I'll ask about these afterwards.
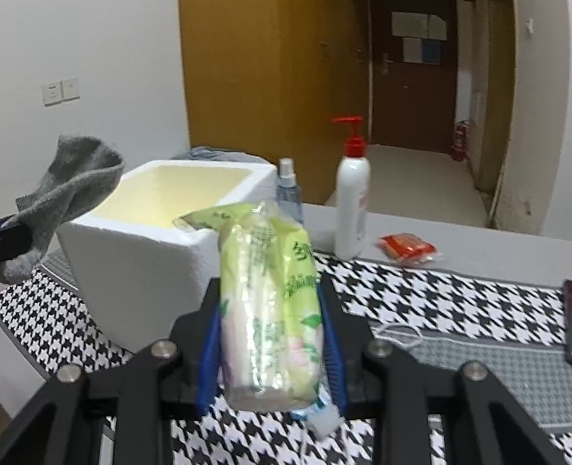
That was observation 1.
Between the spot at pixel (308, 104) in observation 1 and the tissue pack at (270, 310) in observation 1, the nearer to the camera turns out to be the tissue pack at (270, 310) in observation 1.
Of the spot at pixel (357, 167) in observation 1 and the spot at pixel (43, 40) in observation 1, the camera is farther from the spot at pixel (43, 40) in observation 1.
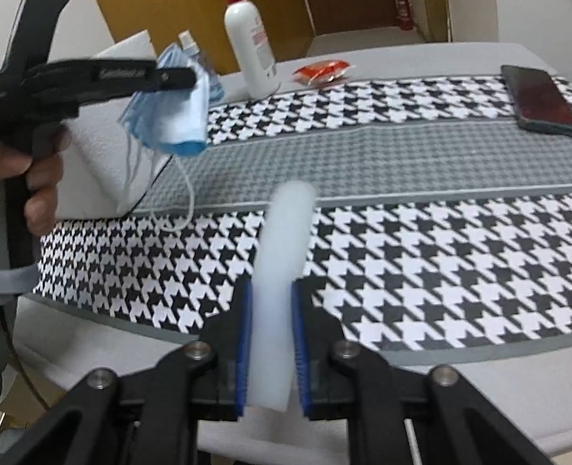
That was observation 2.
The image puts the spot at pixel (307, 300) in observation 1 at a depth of 10.2 cm.
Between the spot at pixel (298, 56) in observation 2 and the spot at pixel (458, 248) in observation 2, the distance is 296.1 cm.
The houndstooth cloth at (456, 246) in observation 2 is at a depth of 19.7 cm.
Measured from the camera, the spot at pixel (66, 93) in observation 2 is 12.0 cm away.
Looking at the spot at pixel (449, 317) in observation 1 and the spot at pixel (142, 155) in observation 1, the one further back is the spot at pixel (142, 155) in observation 1.
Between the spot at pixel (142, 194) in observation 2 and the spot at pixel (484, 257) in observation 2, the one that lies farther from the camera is the spot at pixel (142, 194) in observation 2.
